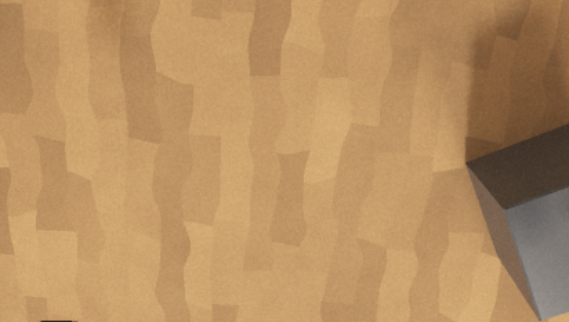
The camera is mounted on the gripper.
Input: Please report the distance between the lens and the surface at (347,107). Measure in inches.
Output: approximately 5 in
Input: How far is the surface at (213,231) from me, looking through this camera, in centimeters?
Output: approximately 14 cm
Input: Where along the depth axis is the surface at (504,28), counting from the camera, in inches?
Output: approximately 5 in
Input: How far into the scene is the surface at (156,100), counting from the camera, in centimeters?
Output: approximately 13 cm
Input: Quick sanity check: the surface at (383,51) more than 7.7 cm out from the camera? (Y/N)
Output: Y
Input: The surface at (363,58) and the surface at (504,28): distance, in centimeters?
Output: approximately 4 cm
